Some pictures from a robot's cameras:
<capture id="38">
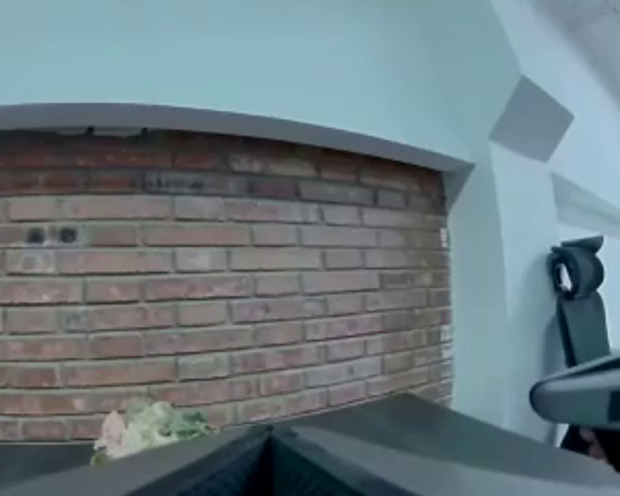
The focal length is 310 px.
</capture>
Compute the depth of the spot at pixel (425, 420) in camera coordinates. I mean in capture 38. Looking through the camera, the spot at pixel (425, 420) is about 62.8 centimeters away.
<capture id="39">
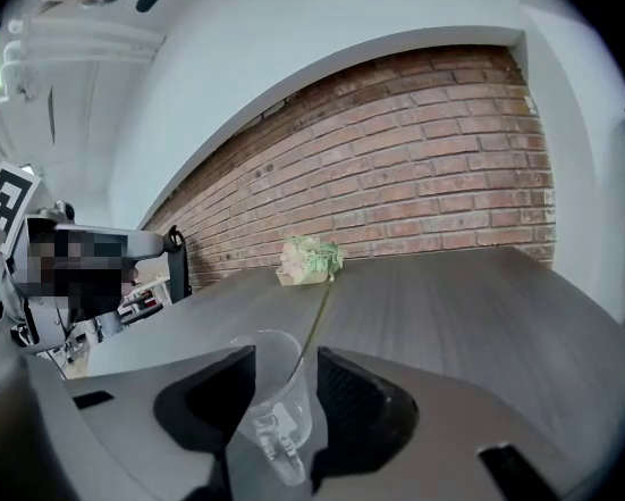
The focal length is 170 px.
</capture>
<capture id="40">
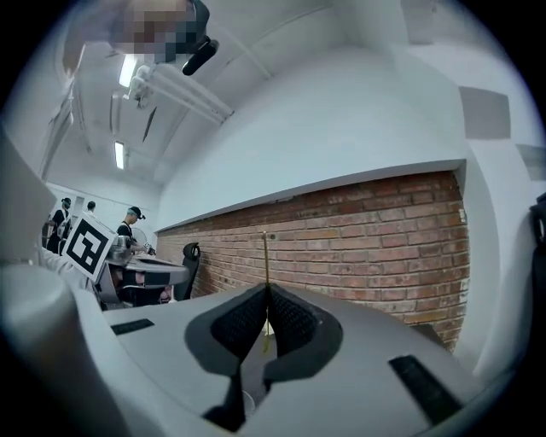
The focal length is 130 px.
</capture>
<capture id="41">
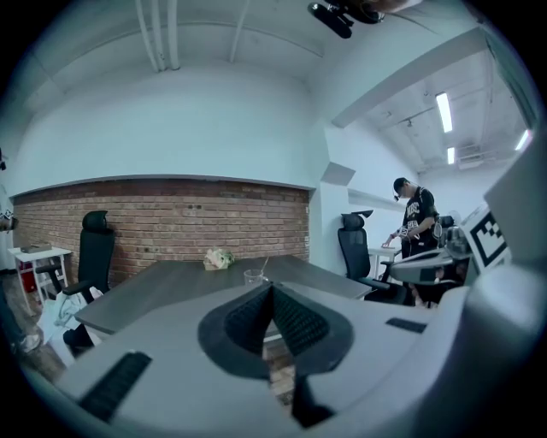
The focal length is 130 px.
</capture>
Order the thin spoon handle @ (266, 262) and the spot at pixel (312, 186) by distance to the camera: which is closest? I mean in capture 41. Measured from the camera, the closer of the thin spoon handle @ (266, 262) and the spot at pixel (312, 186) is the thin spoon handle @ (266, 262).
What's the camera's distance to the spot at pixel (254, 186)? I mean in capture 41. The image puts the spot at pixel (254, 186) at a depth of 113.6 centimeters.
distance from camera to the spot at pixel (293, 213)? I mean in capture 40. Relative to the camera, the spot at pixel (293, 213) sits at a depth of 75.0 centimeters.
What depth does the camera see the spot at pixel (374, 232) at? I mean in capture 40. Relative to the camera, the spot at pixel (374, 232) sits at a depth of 49.1 centimeters.
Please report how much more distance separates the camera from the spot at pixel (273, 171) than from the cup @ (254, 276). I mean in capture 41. The additional distance from the camera to the spot at pixel (273, 171), beyond the cup @ (254, 276), is 56.3 centimeters.
